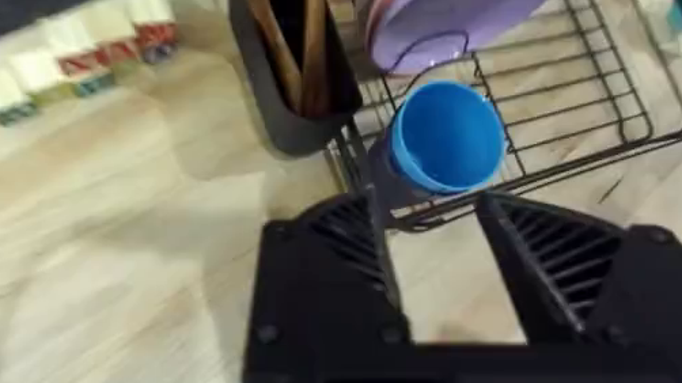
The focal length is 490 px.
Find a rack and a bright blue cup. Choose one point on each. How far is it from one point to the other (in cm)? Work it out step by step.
Rack: at (588, 116), depth ≈ 54.2 cm
Bright blue cup: at (447, 129), depth ≈ 38.0 cm
Offset in the image plane ≈ 20.0 cm
Depth offset = 54.2 − 38.0 = 16.2 cm
Total distance = √(offset in the image plane² + depth offset²) = √(20.0² + 16.2²) = 25.7 cm
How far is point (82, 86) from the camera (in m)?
0.386
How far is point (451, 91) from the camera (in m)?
0.345
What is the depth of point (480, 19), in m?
0.468
